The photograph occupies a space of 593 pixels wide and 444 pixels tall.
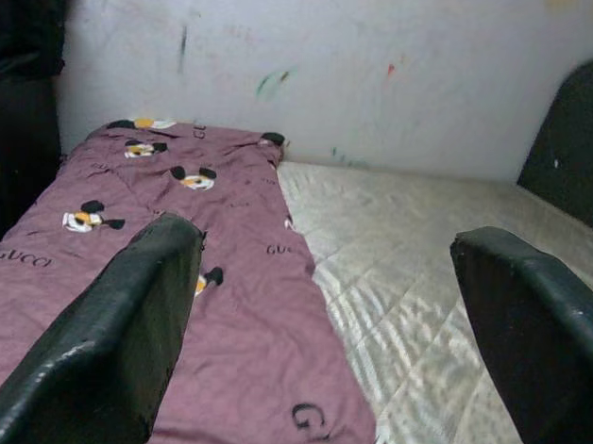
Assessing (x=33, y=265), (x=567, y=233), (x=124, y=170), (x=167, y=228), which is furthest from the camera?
(x=567, y=233)

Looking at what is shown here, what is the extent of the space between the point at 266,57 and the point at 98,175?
25.90 inches

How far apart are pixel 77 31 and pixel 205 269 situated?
91.3 cm

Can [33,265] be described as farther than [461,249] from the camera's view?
Yes

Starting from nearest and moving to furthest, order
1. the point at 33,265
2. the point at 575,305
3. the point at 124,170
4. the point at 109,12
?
the point at 575,305 → the point at 33,265 → the point at 124,170 → the point at 109,12

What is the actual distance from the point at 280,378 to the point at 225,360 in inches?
3.32

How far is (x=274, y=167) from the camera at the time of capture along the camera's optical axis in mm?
1304

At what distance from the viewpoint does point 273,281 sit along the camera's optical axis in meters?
0.737

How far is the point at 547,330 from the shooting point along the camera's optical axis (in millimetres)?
66

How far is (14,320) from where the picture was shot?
0.572 meters

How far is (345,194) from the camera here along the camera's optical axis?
4.055ft

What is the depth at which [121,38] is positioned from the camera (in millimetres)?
1177

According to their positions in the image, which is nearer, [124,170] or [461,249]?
[461,249]

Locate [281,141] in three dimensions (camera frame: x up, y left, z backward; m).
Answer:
(0.276, 0.051, -1.330)

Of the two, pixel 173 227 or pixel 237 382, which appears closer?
pixel 173 227

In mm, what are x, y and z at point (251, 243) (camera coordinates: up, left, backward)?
(-48, 98, -841)

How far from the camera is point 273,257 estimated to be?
0.802 meters

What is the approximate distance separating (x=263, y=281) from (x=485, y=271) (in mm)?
664

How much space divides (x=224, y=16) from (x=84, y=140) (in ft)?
1.929

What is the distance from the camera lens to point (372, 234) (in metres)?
1.027

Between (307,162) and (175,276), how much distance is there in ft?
4.613

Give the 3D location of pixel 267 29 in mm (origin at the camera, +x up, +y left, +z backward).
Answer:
(621, 93, -1238)

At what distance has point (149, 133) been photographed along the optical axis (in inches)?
48.49
